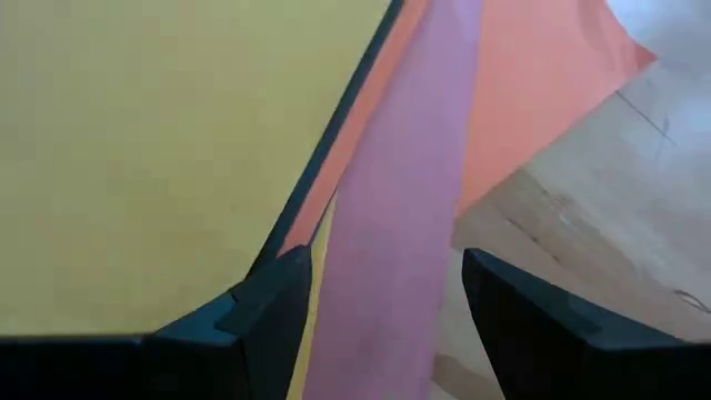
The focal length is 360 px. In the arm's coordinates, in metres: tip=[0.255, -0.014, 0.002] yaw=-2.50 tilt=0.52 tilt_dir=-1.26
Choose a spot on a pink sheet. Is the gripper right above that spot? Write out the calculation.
Pink sheet: at (401, 183)
Spot straight below the gripper: (376, 261)
Gap right in the image: about 0.010 m
Gap up in the image: about 0.028 m
Image right, in the arm's axes = (cos(yaw), sin(yaw)) = (cos(-2.50), sin(-2.50)) = (-0.801, -0.598)
Image up, in the arm's axes = (-sin(yaw), cos(yaw)) = (0.598, -0.801)
Move = gap right * image right + gap up * image up = 0.010 * (-0.801, -0.598) + 0.028 * (0.598, -0.801) = (0.009, -0.028) m
New position = tip + move = (0.255, -0.014) + (0.009, -0.028) = (0.264, -0.042) m
Length of the move = sqrt(0.009^2 + (-0.028)^2) = 0.029 m
Lined up (within 0.02 m)? 0.029 >= 0.02, so no
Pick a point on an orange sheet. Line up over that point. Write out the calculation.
Orange sheet: at (559, 51)
Spot straight below the gripper: (376, 261)
Gap right in the image: about 0.083 m
Gap up in the image: about 0.090 m
Image right, in the arm's axes = (cos(yaw), sin(yaw)) = (cos(-2.50), sin(-2.50)) = (-0.801, -0.598)
Image up, in the arm's axes = (-sin(yaw), cos(yaw)) = (0.598, -0.801)
Move = gap right * image right + gap up * image up = 0.083 * (-0.801, -0.598) + 0.090 * (0.598, -0.801) = (-0.013, -0.122) m
New position = tip + move = (0.255, -0.014) + (-0.013, -0.122) = (0.242, -0.136) m
Length of the move = sqrt((-0.013)^2 + (-0.122)^2) = 0.123 m
Lined up before the move (within 0.02 m)? 0.123 >= 0.02, so no
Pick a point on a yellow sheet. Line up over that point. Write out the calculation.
Yellow sheet: at (169, 95)
Spot straight below the gripper: (376, 261)
Gap right in the image: about -0.071 m
Gap up in the image: about 0.054 m
Image right, in the arm's axes = (cos(yaw), sin(yaw)) = (cos(-2.50), sin(-2.50)) = (-0.801, -0.598)
Image up, in the arm's axes = (-sin(yaw), cos(yaw)) = (0.598, -0.801)
Move = gap right * image right + gap up * image up = -0.071 * (-0.801, -0.598) + 0.054 * (0.598, -0.801) = (0.089, -0.001) m
New position = tip + move = (0.255, -0.014) + (0.089, -0.001) = (0.344, -0.015) m
Length of the move = sqrt(0.089^2 + (-0.001)^2) = 0.089 m
Lined up before the move (within 0.02 m)? 0.089 >= 0.02, so no
